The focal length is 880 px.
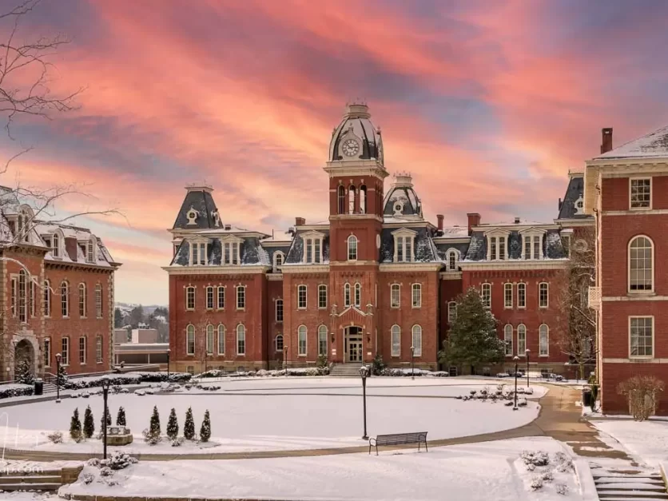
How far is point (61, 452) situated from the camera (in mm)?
28856

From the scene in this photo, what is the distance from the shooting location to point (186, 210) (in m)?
75.3

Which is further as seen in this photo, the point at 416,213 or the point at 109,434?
the point at 416,213

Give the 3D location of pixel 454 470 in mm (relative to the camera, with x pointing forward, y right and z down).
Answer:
(25389, 3472, 6347)

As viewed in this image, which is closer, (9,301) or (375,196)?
(9,301)

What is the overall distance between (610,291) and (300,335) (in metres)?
35.9

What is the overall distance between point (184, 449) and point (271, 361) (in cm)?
4148

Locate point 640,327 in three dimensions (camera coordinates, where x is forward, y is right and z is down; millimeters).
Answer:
(35300, 12261, 3070)

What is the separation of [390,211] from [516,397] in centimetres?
4055

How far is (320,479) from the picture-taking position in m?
24.8

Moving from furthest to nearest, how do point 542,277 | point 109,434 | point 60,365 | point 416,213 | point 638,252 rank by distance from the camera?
1. point 416,213
2. point 542,277
3. point 60,365
4. point 638,252
5. point 109,434

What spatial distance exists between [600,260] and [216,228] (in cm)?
4387

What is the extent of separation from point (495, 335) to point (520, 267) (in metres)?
5.48

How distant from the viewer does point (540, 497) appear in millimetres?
23233

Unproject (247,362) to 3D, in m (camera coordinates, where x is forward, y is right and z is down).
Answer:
(69.90, -6.92, 8.93)

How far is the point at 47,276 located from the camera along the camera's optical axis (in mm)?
57075

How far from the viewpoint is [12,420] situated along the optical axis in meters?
36.7

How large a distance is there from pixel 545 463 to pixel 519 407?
1538 cm

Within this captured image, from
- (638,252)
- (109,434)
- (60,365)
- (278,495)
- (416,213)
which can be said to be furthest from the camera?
(416,213)

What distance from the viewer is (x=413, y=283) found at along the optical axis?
6655cm

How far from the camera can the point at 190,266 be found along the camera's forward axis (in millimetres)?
70756

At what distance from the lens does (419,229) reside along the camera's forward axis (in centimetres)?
6743
